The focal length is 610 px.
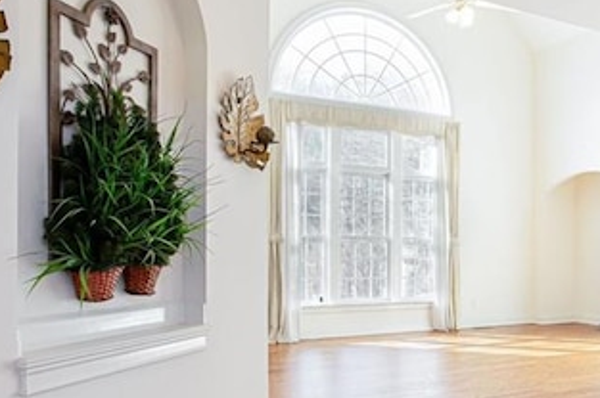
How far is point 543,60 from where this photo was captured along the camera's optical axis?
29.0 ft

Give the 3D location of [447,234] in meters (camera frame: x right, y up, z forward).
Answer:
(2.00, -0.48, 7.98)

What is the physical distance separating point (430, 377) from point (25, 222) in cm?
418

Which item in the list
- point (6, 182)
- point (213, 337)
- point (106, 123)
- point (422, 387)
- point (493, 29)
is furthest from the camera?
point (493, 29)

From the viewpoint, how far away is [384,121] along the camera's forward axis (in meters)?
7.84

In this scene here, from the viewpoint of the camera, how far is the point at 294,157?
24.2ft

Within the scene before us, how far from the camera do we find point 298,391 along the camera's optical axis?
4753 mm

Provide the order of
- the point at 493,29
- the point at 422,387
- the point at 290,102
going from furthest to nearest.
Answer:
the point at 493,29, the point at 290,102, the point at 422,387

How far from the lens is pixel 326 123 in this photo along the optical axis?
7.54m

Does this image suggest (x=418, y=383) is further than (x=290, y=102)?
No

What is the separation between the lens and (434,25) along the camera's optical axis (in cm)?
821

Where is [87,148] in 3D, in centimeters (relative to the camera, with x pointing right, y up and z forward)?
(-54, 13, 169)

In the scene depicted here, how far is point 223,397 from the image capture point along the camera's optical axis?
7.39 feet

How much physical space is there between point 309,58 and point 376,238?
7.82 feet

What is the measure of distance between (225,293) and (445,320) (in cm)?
614

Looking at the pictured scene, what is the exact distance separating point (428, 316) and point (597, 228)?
9.59 feet

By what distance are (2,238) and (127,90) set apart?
676mm

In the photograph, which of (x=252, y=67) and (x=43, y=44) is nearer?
(x=43, y=44)

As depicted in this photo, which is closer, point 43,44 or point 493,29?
point 43,44

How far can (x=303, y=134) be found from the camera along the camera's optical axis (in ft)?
24.6

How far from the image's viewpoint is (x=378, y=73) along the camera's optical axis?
26.4ft

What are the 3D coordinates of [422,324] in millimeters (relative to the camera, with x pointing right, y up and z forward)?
(1650, -1681, 7891)

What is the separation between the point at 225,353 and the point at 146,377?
0.44 metres
